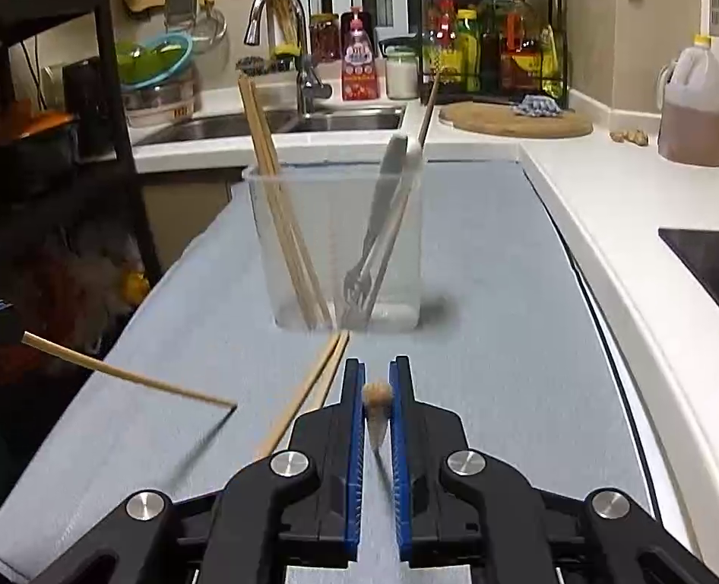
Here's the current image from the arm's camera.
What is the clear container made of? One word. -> Plastic
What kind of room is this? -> It is a kitchen.
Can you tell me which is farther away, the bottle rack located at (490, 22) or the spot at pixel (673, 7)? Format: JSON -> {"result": "bottle rack located at (490, 22)"}
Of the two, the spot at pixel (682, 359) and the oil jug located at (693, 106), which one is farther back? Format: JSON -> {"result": "oil jug located at (693, 106)"}
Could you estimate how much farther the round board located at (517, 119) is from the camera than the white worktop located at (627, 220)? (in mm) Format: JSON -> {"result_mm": 415}
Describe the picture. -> A black two-fingered gripper is above a cloth-covered table with chopsticks and a clear container holding utensils, with a sink and bottles behind.
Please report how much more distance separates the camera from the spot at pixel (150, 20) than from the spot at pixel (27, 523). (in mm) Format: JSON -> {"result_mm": 1012}
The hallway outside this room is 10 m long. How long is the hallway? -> The hallway is 10 m long.
